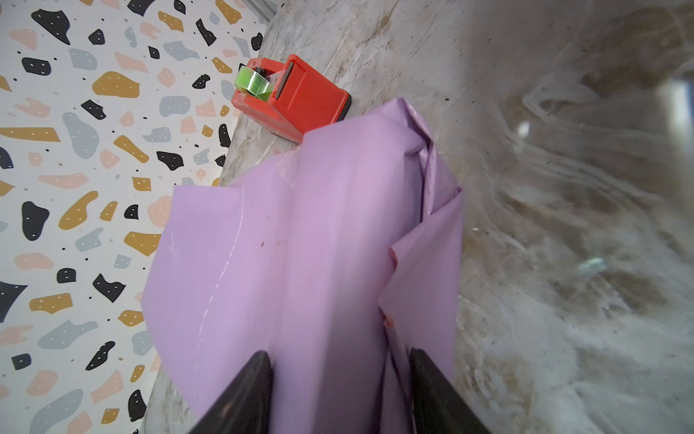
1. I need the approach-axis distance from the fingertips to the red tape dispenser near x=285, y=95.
Roughly 17.6 centimeters.
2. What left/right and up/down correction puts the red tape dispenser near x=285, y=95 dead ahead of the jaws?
4.6 centimeters left, 9.0 centimeters up.
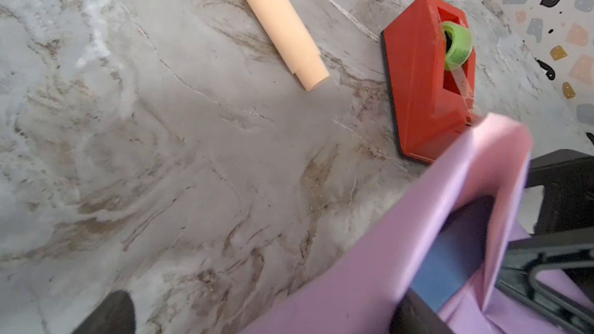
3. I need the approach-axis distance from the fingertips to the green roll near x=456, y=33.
Roughly 25.3 centimeters.
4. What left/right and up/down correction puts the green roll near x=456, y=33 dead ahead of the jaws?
18.6 centimeters right, 1.1 centimeters up.
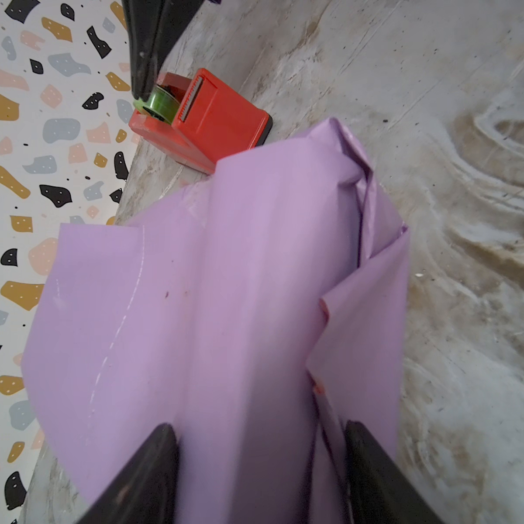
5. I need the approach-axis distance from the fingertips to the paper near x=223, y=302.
Roughly 0.9 centimeters.
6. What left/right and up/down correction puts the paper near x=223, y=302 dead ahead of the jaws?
1.0 centimeters left, 4.5 centimeters up.
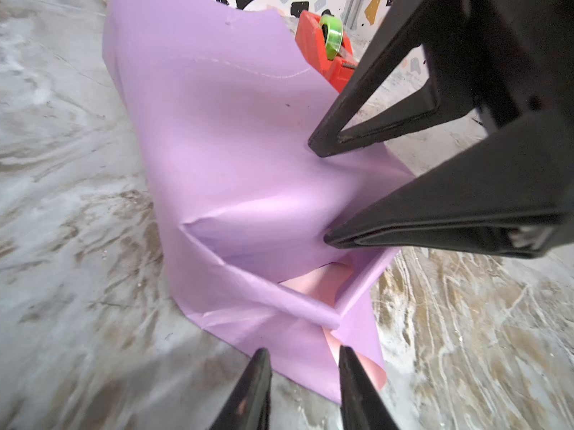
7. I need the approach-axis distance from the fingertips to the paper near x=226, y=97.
Roughly 7.6 centimeters.
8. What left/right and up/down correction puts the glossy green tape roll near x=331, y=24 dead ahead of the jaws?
3.6 centimeters right, 16.5 centimeters up.
